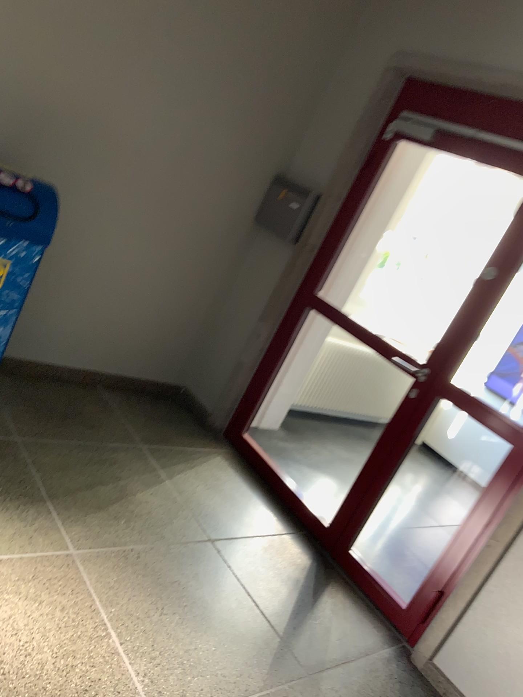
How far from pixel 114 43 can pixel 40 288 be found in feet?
4.17

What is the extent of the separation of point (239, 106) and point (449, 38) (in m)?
1.15

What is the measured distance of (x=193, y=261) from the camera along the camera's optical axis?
3613 millimetres

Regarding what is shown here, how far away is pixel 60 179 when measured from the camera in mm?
2906

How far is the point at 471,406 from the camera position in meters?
2.66

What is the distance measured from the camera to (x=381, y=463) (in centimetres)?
288

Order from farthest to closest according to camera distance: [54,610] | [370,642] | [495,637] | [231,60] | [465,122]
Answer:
1. [231,60]
2. [465,122]
3. [370,642]
4. [495,637]
5. [54,610]

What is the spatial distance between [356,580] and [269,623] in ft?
2.16

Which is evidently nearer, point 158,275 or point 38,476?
point 38,476

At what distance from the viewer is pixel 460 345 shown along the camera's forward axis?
8.98 ft

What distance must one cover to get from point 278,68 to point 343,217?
0.92 m

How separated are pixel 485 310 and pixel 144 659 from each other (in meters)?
1.99

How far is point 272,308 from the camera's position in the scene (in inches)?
140

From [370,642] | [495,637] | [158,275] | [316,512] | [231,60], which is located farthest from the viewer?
[316,512]

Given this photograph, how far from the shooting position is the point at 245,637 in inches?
86.1

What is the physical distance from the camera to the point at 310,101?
354cm

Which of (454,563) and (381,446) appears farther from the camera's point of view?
(381,446)

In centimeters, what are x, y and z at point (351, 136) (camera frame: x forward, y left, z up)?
(329, -50, 119)

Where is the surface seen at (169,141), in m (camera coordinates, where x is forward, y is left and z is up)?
(3.14, 0.51, 1.10)

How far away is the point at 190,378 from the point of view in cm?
400

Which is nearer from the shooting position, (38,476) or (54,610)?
(54,610)

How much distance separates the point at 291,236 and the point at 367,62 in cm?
108

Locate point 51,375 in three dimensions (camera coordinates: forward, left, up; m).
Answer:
(3.31, 1.20, -0.17)
